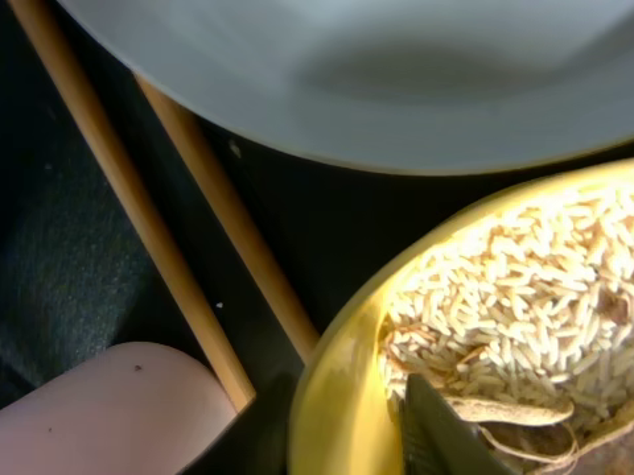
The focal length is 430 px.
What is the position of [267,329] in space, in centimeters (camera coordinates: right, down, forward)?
(-1.4, 2.7, 12.8)

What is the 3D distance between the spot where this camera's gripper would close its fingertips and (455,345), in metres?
0.03

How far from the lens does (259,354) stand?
13.2cm

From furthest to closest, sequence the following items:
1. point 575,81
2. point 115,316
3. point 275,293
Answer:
point 115,316
point 275,293
point 575,81

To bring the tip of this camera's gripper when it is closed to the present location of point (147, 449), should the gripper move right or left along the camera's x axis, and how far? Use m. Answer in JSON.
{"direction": "left", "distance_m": 0.048}

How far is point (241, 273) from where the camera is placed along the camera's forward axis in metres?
0.12

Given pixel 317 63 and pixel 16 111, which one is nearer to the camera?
pixel 317 63

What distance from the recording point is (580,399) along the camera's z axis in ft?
0.31

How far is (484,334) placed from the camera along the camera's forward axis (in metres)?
0.10

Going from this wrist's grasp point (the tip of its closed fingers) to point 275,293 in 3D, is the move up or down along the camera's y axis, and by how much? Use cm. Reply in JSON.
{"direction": "up", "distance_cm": 1.9}

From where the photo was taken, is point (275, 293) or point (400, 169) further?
point (275, 293)

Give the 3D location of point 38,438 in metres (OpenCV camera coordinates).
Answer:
(-0.059, 0.043, 0.096)

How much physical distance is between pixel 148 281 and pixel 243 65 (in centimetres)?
7.3

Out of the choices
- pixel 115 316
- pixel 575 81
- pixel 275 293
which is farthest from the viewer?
pixel 115 316

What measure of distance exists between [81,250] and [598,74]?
144 mm

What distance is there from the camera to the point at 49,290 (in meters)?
0.15

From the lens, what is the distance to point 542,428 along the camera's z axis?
95 millimetres

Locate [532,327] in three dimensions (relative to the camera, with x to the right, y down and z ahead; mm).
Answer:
(49, 21, 94)

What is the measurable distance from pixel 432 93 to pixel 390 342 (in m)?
0.06

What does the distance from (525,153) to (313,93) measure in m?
0.05

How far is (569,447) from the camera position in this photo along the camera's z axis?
9.3 cm

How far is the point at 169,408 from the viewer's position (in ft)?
0.40

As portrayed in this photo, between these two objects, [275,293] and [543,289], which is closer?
[543,289]

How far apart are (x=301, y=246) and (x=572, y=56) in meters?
0.08

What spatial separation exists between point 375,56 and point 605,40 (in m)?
0.05

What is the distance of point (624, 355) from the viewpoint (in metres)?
0.09

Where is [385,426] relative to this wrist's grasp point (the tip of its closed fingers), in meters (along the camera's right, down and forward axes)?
(0.009, 0.010, 0.005)
